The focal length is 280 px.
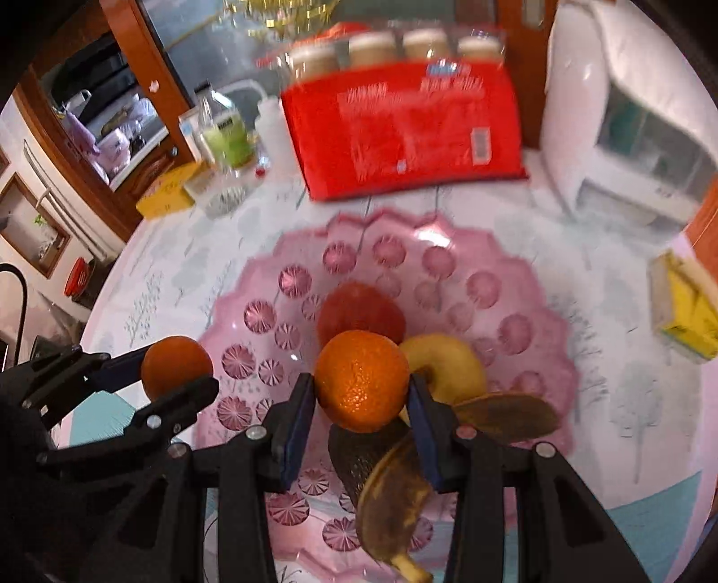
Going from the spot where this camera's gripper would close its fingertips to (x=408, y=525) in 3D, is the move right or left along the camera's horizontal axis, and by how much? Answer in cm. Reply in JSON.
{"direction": "right", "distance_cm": 2.3}

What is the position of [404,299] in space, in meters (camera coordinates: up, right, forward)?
(0.008, 0.038, 0.236)

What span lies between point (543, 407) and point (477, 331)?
3.57 inches

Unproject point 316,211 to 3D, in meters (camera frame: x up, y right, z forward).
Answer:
(0.127, -0.056, 0.338)

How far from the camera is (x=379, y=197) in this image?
328mm

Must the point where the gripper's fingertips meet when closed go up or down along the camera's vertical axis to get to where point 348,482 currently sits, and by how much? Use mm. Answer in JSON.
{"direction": "down", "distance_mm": 70}

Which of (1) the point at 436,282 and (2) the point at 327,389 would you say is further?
(1) the point at 436,282

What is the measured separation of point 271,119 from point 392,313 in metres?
0.341

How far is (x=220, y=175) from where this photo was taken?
329 millimetres

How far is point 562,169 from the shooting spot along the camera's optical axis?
23.6 centimetres

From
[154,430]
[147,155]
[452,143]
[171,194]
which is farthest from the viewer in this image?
[147,155]

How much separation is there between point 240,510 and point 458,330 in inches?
7.88

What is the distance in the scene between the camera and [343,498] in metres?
0.161

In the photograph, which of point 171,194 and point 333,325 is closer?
point 333,325

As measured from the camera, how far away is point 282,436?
0.078 m

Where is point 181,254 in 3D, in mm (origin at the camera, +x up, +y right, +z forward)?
(86, -281, 362)

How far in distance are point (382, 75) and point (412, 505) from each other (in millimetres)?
354

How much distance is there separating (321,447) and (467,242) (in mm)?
199

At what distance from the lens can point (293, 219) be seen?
0.338m

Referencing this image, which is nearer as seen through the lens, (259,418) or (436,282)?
(259,418)

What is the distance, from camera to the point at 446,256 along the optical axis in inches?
8.38

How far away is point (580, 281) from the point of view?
0.738 ft

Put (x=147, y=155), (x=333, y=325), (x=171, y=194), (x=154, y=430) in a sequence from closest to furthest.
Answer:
(x=154, y=430), (x=333, y=325), (x=171, y=194), (x=147, y=155)

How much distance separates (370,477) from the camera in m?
0.120

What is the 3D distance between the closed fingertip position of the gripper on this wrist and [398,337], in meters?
0.065

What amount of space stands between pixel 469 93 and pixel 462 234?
185 mm

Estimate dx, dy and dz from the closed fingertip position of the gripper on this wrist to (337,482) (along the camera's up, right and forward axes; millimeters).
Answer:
(-92, -18, 44)
